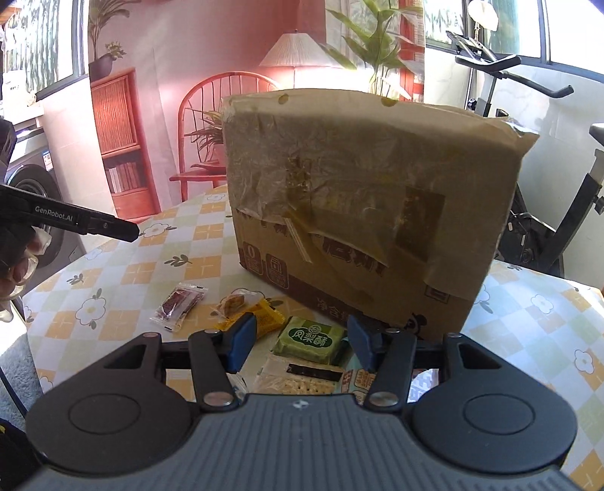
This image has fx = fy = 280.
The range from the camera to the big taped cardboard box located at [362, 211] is 213 mm.
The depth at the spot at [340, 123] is 186 mm.
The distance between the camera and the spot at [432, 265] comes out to 192 mm.
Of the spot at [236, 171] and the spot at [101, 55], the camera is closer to the spot at [236, 171].
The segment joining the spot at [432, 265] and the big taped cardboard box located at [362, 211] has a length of 67 mm.
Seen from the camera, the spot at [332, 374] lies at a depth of 226 mm.
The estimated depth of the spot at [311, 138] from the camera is 212 mm.
